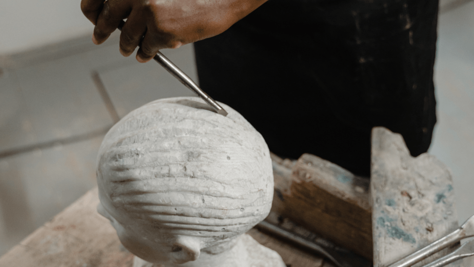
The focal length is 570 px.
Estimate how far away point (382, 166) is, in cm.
62.8
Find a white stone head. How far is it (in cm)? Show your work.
Location: (182, 180)
Edges: (98, 188), (272, 171)
Size in the image = √((272 − 98)² + (188 − 171)²) = 175 px
Real size ≈ 16.0 cm
Distance from the camera = focal length × real size / size in the image = 570 × 16.0 / 175 = 52.1 cm
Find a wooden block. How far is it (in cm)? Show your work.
Location: (325, 201)
Edges: (272, 155), (371, 236)
Size in the image = √((371 − 272)² + (236 − 155)²) = 128 px
Real size ≈ 14.8 cm
Distance from the camera = focal length × real size / size in the image = 570 × 14.8 / 128 = 65.9 cm
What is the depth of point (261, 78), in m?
0.799
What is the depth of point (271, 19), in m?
0.710
